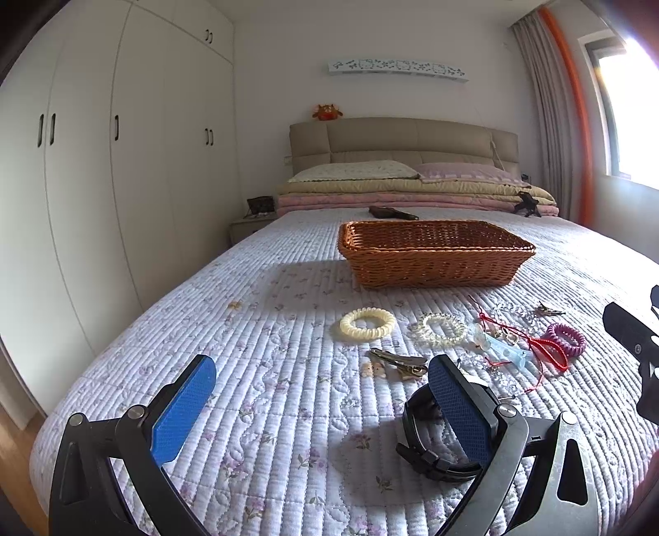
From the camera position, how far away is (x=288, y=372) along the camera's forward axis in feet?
0.66

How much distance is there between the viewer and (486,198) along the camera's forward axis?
3.760 ft

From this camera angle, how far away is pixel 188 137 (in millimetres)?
1237

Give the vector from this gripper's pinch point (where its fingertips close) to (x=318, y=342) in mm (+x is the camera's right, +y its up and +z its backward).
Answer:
(-5, -23, -108)

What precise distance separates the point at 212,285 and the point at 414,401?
36.5 cm

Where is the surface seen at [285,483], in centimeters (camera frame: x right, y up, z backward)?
(-2.2, -11.4, -11.0)

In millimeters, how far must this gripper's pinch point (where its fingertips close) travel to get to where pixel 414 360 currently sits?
102

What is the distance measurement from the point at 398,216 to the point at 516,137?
5.778 feet

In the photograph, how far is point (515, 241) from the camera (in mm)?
312

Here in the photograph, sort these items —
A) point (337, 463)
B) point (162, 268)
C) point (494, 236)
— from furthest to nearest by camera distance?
1. point (162, 268)
2. point (494, 236)
3. point (337, 463)

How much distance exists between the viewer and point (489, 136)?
4.824 feet

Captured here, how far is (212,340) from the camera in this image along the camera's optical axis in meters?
0.25

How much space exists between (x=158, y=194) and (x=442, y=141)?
190.3 cm

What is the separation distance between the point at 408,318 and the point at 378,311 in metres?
0.03

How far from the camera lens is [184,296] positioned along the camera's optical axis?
1.198 feet

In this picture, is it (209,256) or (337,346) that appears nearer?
(337,346)

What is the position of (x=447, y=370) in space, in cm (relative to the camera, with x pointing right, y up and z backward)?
(5.1, -3.6, -9.2)

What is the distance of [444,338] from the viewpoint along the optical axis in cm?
21.9

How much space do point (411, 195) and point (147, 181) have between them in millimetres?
1344

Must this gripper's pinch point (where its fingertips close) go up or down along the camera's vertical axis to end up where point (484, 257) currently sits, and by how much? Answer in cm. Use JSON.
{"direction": "up", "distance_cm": 6.6}

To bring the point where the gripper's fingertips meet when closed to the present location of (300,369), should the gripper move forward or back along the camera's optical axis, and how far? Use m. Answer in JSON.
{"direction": "forward", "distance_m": 0.075}

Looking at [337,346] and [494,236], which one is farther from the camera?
[494,236]

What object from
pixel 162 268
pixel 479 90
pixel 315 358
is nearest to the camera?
pixel 315 358

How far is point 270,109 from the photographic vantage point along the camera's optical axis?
1.72 m

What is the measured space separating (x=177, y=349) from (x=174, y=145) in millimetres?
1422

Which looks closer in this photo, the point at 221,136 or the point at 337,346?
the point at 337,346

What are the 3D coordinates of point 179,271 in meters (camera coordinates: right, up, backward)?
(-0.821, 0.059, -1.284)
